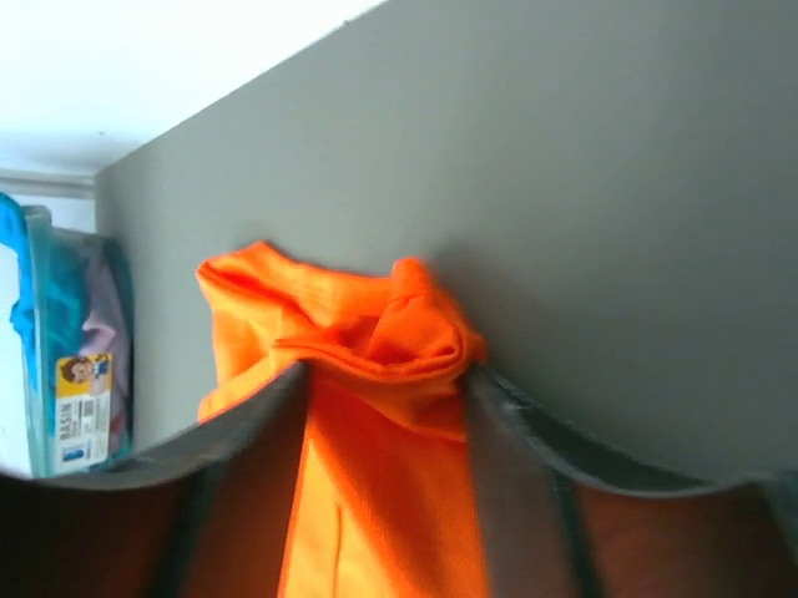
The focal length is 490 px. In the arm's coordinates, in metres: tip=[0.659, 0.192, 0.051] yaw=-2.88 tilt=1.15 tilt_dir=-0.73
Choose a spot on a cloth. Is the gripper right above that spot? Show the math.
Cloth: at (388, 361)
Spot straight below the gripper: (386, 369)
Gap right in the image ~ 0.000 m
Gap up in the image ~ 0.002 m
Image right, in the arm's axes = (cos(yaw), sin(yaw)) = (cos(-2.88), sin(-2.88)) = (-0.966, -0.259)
Image up, in the arm's axes = (-sin(yaw), cos(yaw)) = (0.259, -0.966)
Move = gap right * image right + gap up * image up = 0.000 * (-0.966, -0.259) + 0.002 * (0.259, -0.966) = (0.001, -0.002) m
Target = tip + move = (0.659, 0.192) + (0.001, -0.002) = (0.660, 0.190) m
Distance to move = sqrt(0.001**2 + (-0.002)**2) = 0.002 m
Lined up (within 0.02 m)? 0.002 < 0.02, so yes
